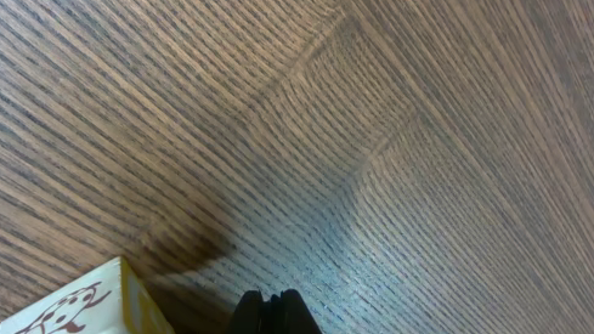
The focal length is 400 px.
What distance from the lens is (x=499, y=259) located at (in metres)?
0.16

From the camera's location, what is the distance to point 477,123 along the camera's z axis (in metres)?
0.13

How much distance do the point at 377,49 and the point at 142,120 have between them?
0.07m

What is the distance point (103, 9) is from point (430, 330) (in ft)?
0.49

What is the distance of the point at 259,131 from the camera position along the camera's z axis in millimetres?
103

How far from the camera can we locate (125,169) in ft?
0.30

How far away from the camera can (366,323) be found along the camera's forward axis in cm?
13.6

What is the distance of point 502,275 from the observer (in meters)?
0.16

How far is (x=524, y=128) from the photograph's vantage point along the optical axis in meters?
0.14

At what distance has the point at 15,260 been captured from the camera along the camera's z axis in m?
0.09

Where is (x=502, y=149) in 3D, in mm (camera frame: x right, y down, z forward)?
(72, -6, 142)

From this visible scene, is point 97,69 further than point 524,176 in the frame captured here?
No

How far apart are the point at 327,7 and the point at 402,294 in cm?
9.8

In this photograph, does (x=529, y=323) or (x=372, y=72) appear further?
(x=529, y=323)

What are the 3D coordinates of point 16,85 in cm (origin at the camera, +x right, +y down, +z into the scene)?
(-5.9, -1.7, 7.9)

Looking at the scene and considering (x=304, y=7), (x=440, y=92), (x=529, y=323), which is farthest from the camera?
(x=529, y=323)

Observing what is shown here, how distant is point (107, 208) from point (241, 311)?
4.1 centimetres

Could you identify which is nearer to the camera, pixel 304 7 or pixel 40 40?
pixel 40 40

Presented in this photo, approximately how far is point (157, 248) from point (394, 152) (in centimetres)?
7.4

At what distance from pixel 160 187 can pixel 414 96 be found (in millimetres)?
78

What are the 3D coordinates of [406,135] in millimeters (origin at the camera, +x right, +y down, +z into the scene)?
(33, -10, 123)

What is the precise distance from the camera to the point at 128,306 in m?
0.08

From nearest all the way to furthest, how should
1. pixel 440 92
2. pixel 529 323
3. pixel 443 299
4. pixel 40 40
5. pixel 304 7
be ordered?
pixel 40 40 < pixel 304 7 < pixel 440 92 < pixel 443 299 < pixel 529 323
